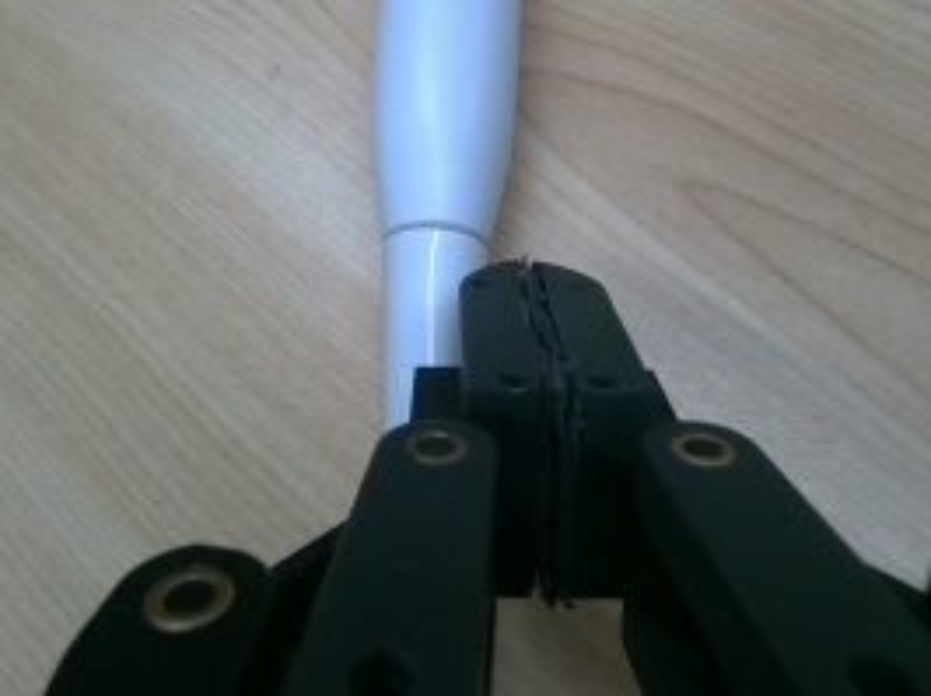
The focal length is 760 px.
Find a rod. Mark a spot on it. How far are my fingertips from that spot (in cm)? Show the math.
Where the fingertips would meet: pixel (520, 320), depth ~ 11.2 cm
Rod: pixel (446, 120), depth ~ 12.4 cm
Forward = object depth - fingertip depth = 12.4 - 11.2 = 1.2 cm
Right of the fingertips ~ -1.1 cm
Down from the fingertips ~ -3.2 cm
Straight-line distance = sqrt(forward**2 + right**2 + down**2) = sqrt(1.2**2 + (-1.1)**2 + (-3.2)**2) = 3.6 cm
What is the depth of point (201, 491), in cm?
12.0
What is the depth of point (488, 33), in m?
0.129
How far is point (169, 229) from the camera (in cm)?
13.8
